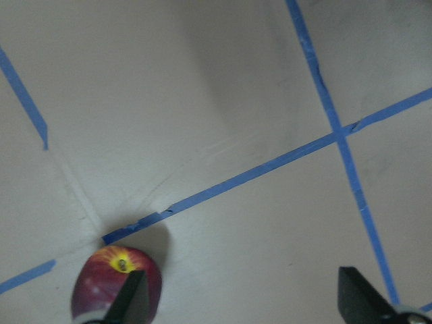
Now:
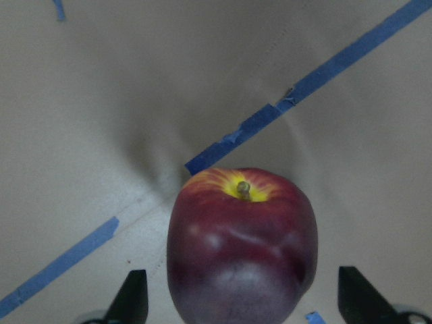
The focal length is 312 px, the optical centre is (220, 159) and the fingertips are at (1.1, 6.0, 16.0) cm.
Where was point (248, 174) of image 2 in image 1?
[130, 254]
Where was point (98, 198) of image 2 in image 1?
[46, 247]
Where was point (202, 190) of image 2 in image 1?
[98, 260]
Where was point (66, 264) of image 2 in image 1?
[18, 282]
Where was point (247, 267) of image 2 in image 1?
[108, 307]
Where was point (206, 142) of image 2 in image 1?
[117, 226]
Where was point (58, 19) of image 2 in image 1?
[43, 149]
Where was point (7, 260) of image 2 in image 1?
out of view
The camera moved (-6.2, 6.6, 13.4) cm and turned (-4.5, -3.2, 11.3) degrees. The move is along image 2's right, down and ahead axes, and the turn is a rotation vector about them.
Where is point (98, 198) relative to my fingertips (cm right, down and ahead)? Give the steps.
In image 1: (46, 247)
Lens distortion: small
Corrected for the turn = (46, 247) rotated by (4.5, 3.2, -11.3) degrees = (89, 248)
Disparity in y = 248 - 198 = 50 px
Pixels from centre = 248 - 159 = 89 px
Depth = (focal length · move down - pixels from centre · move ahead) / disparity = (312 · 6.6 - 89 · 13.4) / 50 = (2059.2 - 1192.6) / 50 = 866.6 / 50 = 17.3 cm
Right of the camera = (x - centre x) · depth / focal length = (98 - 220) · 17.3 / 312 = -6.8 cm
Down from the camera = (y - centre y) · depth / focal length = (198 - 159) · 17.3 / 312 = 2.2 cm
Offset = (right, down, depth) - fingertips = (-6.8, 2.2, 17.3) - (1.1, 6.0, 16.0) = (-7.9, -3.8, 1.3) cm
Between the fingers? no
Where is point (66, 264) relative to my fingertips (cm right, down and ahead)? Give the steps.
In image 1: (18, 282)
Lens distortion: small
Corrected for the turn = (18, 282) rotated by (4.5, 3.2, -11.3) degrees = (71, 284)
Disparity in y = 284 - 264 = 20 px
Pixels from centre = 284 - 159 = 125 px
Depth = (focal length · move down - pixels from centre · move ahead) / disparity = (312 · 6.6 - 125 · 13.4) / 20 = (2059.2 - 1675) / 20 = 384.2 / 20 = 19.2 cm
Right of the camera = (x - centre x) · depth / focal length = (66 - 220) · 19.2 / 312 = -9.5 cm
Down from the camera = (y - centre y) · depth / focal length = (264 - 159) · 19.2 / 312 = 6.5 cm
Offset = (right, down, depth) - fingertips = (-9.5, 6.5, 19.2) - (1.1, 6.0, 16.0) = (-10.6, 0.5, 3.2) cm
Between the fingers? no
